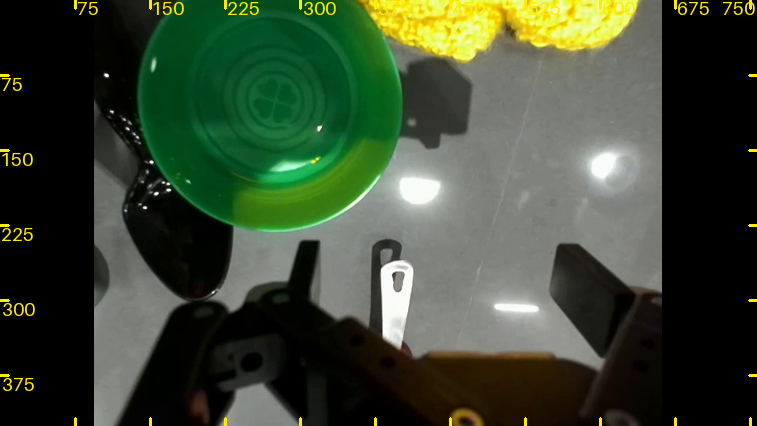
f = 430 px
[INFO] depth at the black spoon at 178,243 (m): 0.225
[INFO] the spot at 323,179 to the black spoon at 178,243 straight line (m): 0.084
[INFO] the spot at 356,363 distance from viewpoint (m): 0.084
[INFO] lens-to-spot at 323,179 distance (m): 0.243
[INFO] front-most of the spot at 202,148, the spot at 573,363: spot at 573,363
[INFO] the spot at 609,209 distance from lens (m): 0.325
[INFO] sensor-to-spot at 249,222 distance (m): 0.216
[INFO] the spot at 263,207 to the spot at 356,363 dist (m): 0.158
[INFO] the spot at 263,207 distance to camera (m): 0.228
